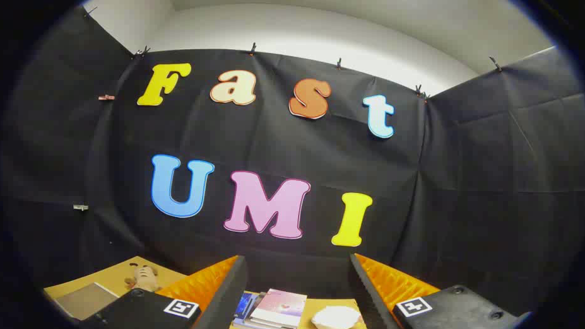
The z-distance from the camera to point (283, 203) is 960 mm.
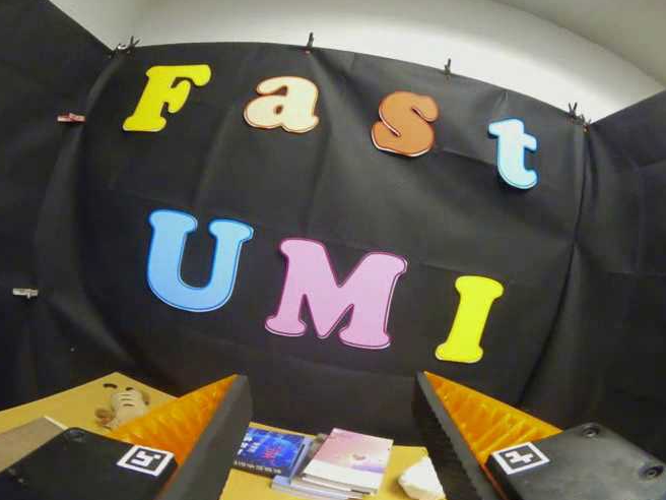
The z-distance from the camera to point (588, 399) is 738 mm.
